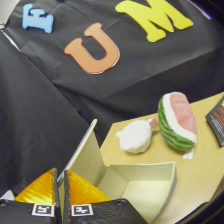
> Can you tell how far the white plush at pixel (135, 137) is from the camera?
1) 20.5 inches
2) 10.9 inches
1
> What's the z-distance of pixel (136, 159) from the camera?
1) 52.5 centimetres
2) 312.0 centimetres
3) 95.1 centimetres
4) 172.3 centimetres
1
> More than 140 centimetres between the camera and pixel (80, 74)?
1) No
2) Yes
1
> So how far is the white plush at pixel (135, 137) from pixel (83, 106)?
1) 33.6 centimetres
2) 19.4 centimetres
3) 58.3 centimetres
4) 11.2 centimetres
3
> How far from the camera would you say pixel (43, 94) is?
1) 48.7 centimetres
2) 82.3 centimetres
2
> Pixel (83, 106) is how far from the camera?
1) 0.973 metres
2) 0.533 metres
1
